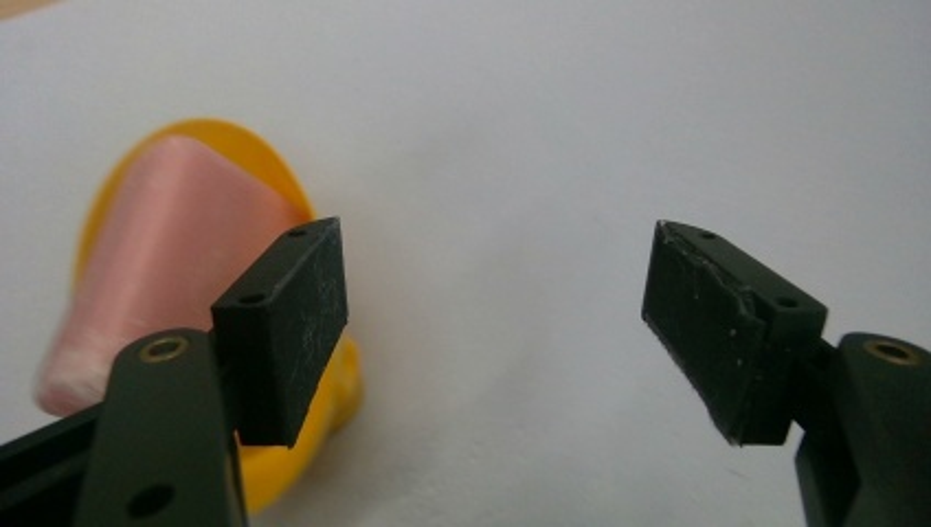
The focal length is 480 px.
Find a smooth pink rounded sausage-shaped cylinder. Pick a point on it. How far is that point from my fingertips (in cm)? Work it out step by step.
Where the fingertips would meet: at (486, 243), depth: about 10.8 cm
Smooth pink rounded sausage-shaped cylinder: at (198, 216), depth: about 11.7 cm
Ahead = object depth - fingertip depth = 11.7 - 10.8 = 0.9 cm
Right of the fingertips: about -7.1 cm
Down from the fingertips: about -0.7 cm
Distance = sqrt(ahead^2 + right^2 + down^2) = sqrt(0.9^2 + (-7.1)^2 + (-0.7)^2) = 7.2 cm
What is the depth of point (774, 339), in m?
0.073
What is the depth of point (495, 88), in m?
0.248
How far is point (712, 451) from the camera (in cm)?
17.1
